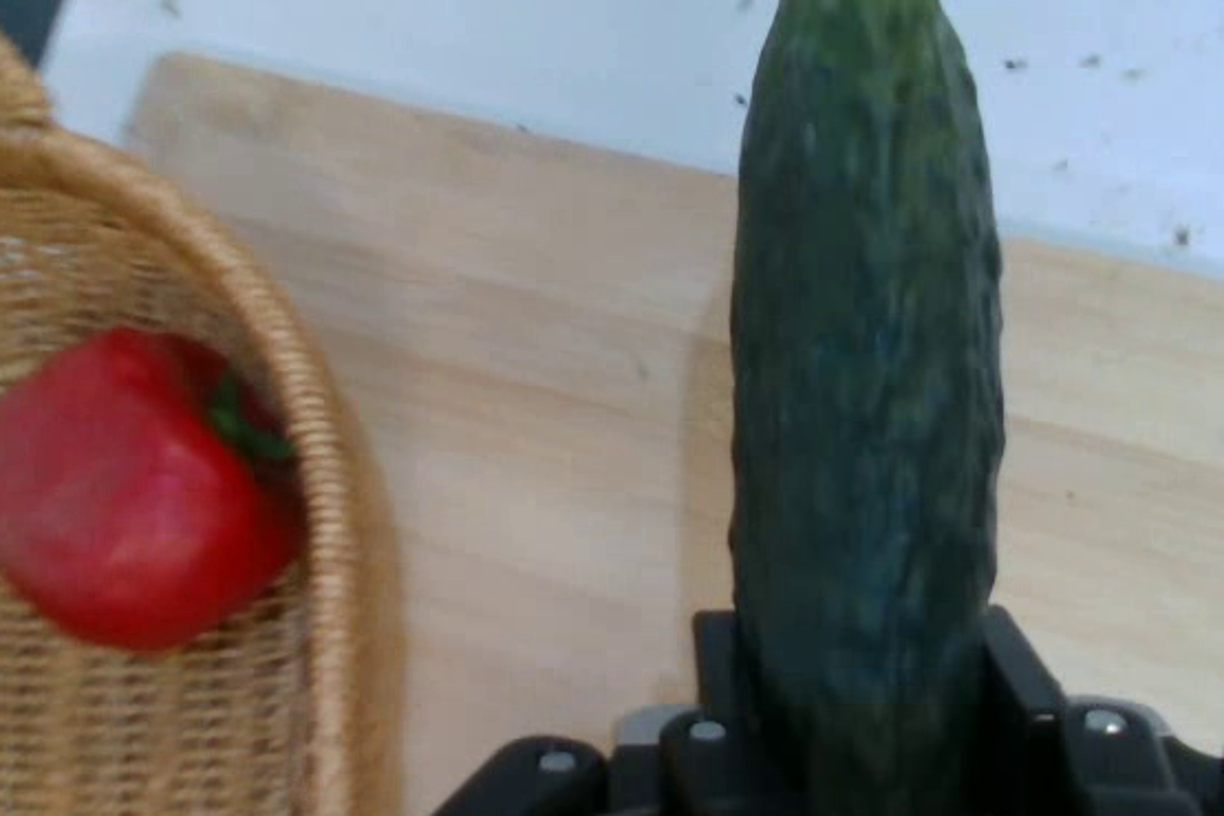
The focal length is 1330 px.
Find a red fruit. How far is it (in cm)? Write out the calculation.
Location: (122, 490)
Endpoints: (40, 368), (228, 616)
Size in pixels = sqrt((228 - 40)**2 + (616 - 368)**2) = 311 px
Physical size ~ 7.1 cm
Depth = focal length * physical size / size in pixels = 1330 * 7.1 / 311 = 30.4 cm
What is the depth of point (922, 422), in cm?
13.9
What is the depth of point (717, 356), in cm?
35.4
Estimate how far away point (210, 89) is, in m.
0.412
